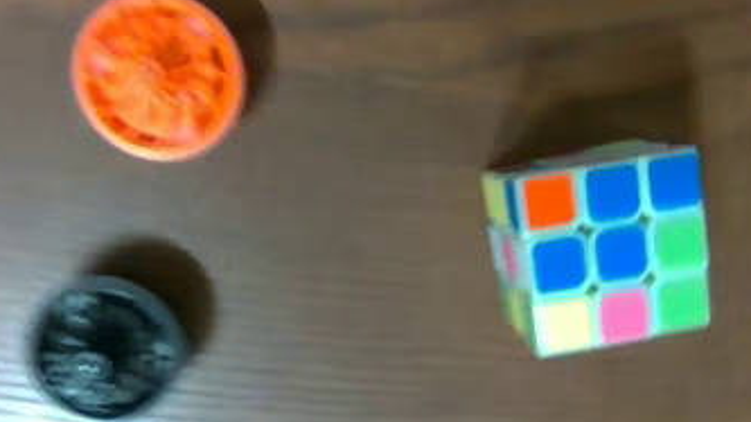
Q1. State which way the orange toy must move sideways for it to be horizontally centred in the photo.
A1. right

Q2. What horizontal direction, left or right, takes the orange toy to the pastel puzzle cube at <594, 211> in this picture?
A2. right

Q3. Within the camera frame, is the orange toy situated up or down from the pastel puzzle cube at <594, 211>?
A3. up

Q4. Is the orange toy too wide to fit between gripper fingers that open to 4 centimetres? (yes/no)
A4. yes

